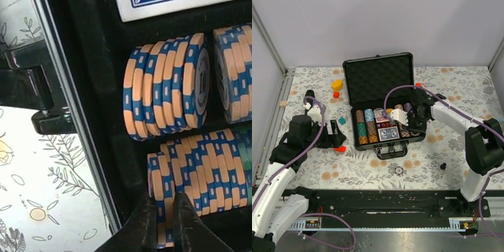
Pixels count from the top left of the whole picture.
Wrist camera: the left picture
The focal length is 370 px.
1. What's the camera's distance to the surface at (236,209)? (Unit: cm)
approx. 17.0 centimetres
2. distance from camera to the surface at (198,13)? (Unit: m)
approx. 0.146 metres
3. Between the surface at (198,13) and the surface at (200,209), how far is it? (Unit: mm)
approx. 82 millimetres
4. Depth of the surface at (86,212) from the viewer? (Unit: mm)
approx. 218 millimetres
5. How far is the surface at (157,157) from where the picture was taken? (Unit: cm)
approx. 15.8 centimetres
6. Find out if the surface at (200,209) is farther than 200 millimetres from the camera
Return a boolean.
false
